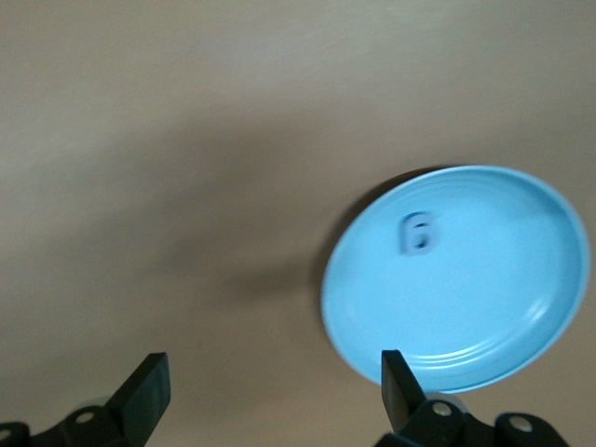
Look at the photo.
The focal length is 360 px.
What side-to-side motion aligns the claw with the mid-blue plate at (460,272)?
right 14.1 centimetres

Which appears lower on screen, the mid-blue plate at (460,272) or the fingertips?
the fingertips

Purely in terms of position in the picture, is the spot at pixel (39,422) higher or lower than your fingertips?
lower

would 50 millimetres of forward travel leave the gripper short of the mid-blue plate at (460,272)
yes

